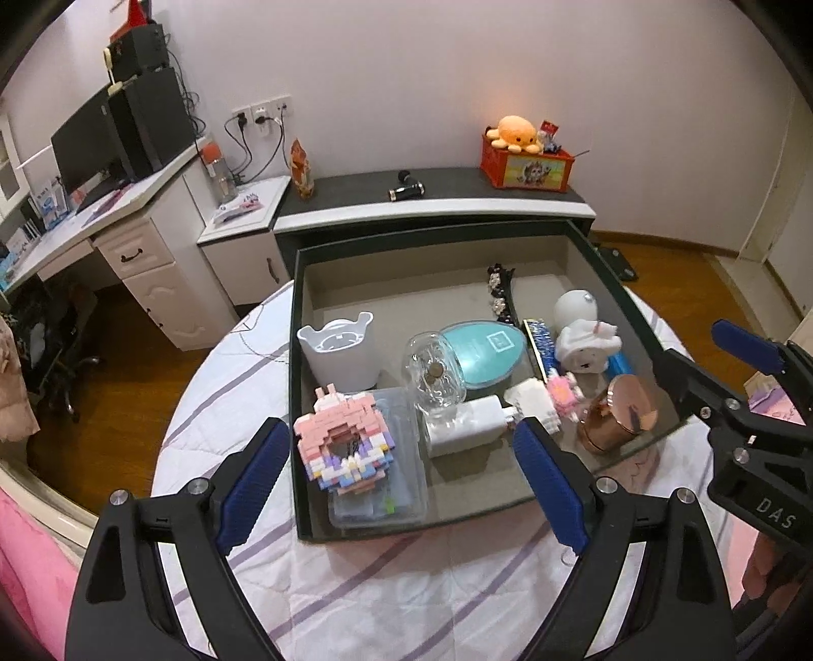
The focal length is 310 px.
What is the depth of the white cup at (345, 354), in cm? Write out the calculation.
Physical span ≈ 4.9 cm
Endpoints: (309, 364), (376, 347)
Span in pixels = √((376 - 309)² + (364 - 347)²) = 69 px
Depth = focal length · physical span / span in pixels = 310 · 4.9 / 69 = 22.0 cm
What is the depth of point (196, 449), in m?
0.21
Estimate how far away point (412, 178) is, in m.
1.03
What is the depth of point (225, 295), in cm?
113.5
